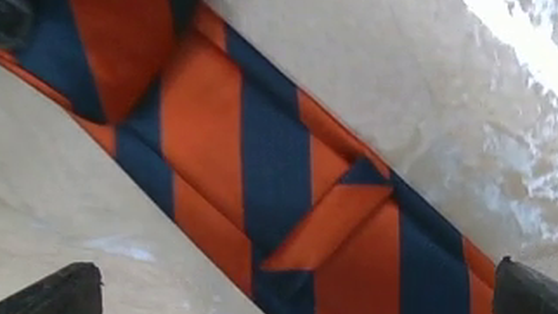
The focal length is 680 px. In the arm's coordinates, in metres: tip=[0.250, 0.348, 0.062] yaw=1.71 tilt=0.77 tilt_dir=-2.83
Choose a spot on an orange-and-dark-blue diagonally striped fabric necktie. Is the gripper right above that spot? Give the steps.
Orange-and-dark-blue diagonally striped fabric necktie: at (349, 261)
Spot straight below the gripper: (319, 241)
Error right in the image ≈ 0.008 m
Error up in the image ≈ -0.006 m
Image right, in the arm's axes = (cos(yaw), sin(yaw)) = (cos(1.71), sin(1.71)) = (-0.139, 0.990)
Image up, in the arm's axes = (-sin(yaw), cos(yaw)) = (-0.990, -0.139)
Move = error right × image right + error up × image up = 0.008 × (-0.139, 0.990) + (-0.006) × (-0.990, -0.139) = (0.005, 0.009) m
New position = tip + move = (0.250, 0.348) + (0.005, 0.009) = (0.255, 0.357) m
Distance to move = √(0.005² + 0.009²) = 0.010 m
Lined up (within 0.02 m)? 0.010 < 0.02, so yes
